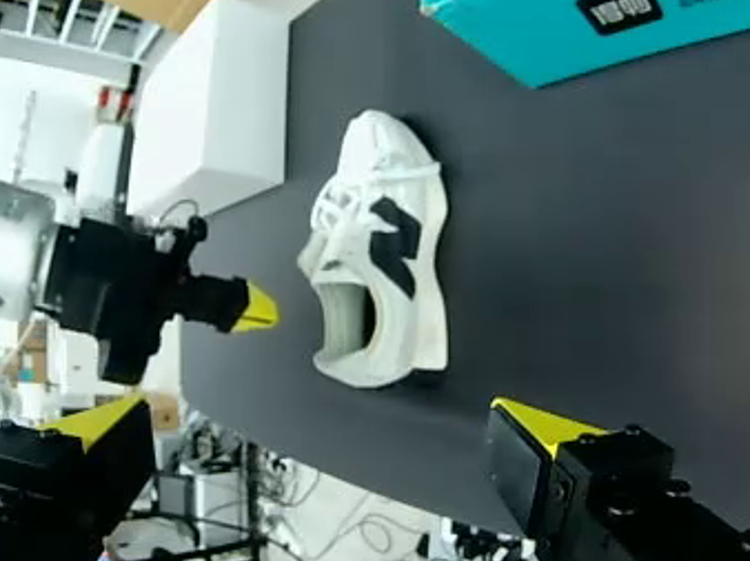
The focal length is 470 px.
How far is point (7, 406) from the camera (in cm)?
142.9
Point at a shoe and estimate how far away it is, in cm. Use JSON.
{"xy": [380, 211], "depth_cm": 43.2}
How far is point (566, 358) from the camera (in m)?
0.341
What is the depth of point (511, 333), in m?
0.386
